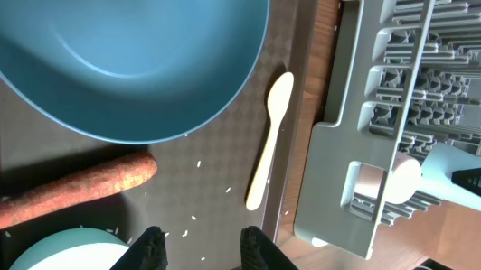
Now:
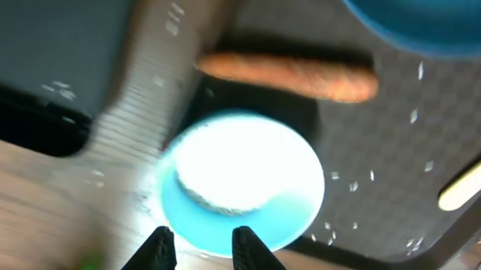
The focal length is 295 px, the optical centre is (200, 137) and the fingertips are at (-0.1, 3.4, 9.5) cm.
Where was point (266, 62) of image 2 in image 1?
[45, 193]
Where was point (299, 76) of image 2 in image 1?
[84, 189]
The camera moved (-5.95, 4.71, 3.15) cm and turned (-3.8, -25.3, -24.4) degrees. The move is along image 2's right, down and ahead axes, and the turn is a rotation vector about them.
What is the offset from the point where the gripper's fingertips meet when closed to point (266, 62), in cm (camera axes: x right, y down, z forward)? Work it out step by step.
Same point in image 1: (45, 193)
Lens distortion: small
With the camera's turn undone = (45, 193) rotated by (3.8, 25.3, 24.4) degrees = (181, 133)
Disparity in x = 181 - 266 = -85 px
Pixels from centre = 181 - 200 = -19 px
Depth = (focal length * move right - pixels from centre * move ahead) / disparity = (295 * (-5.95) - (-19) * 3.15) / (-85) = (-1755.25 - (-59.85)) / (-85) = -1695.4 / (-85) = 19.9 cm
Right of the camera = (x - centre x) * depth / focal length = (266 - 200) * 19.9 / 295 = 4.5 cm
Down from the camera = (y - centre y) * depth / focal length = (62 - 137) * 19.9 / 295 = -5.1 cm
From the fingertips = (right, down, depth) - fingertips = (4.5, -5.1, 19.9) - (-0.1, 3.4, 9.5) = (4.6, -8.5, 10.4) cm
Would the fingertips close on that exact spot? no
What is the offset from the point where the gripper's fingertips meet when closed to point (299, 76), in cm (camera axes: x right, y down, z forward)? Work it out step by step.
Same point in image 1: (84, 189)
Lens distortion: small
With the camera's turn undone = (84, 189) rotated by (3.8, 25.3, 24.4) degrees = (210, 144)
Disparity in x = 210 - 299 = -89 px
Pixels from centre = 210 - 200 = 10 px
Depth = (focal length * move right - pixels from centre * move ahead) / disparity = (295 * (-5.95) - 10 * 3.15) / (-89) = (-1755.25 - 31.5) / (-89) = -1786.75 / (-89) = 20.1 cm
Right of the camera = (x - centre x) * depth / focal length = (299 - 200) * 20.1 / 295 = 6.7 cm
Down from the camera = (y - centre y) * depth / focal length = (76 - 137) * 20.1 / 295 = -4.2 cm
From the fingertips = (right, down, depth) - fingertips = (6.7, -4.2, 20.1) - (-0.1, 3.4, 9.5) = (6.8, -7.6, 10.6) cm
Would the fingertips close on that exact spot? no
